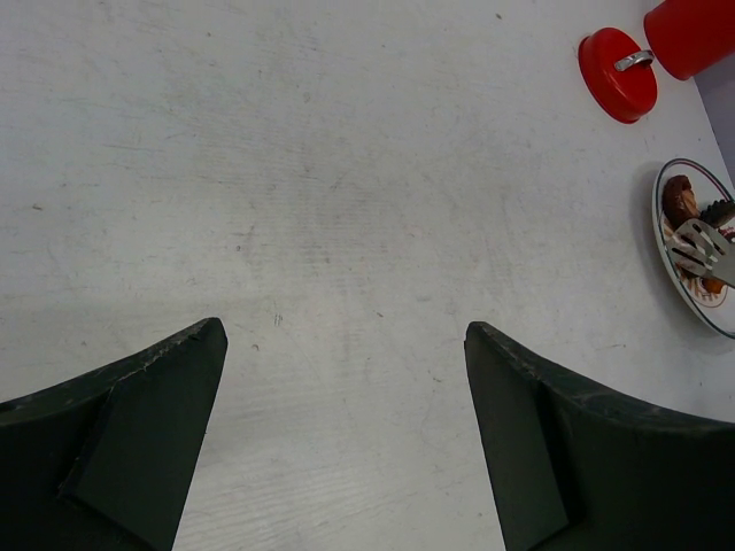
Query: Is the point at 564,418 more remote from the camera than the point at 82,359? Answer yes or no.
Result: No
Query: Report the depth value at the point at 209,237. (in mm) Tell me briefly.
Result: I'd say 245 mm.
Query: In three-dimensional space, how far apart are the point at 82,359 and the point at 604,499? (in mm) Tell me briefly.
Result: It comes to 213 mm.
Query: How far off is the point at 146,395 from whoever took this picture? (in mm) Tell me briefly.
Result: About 97 mm from the camera.
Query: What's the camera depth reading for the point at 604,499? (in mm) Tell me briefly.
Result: Its depth is about 64 mm.
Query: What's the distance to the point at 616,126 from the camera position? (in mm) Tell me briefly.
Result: It's about 485 mm away.
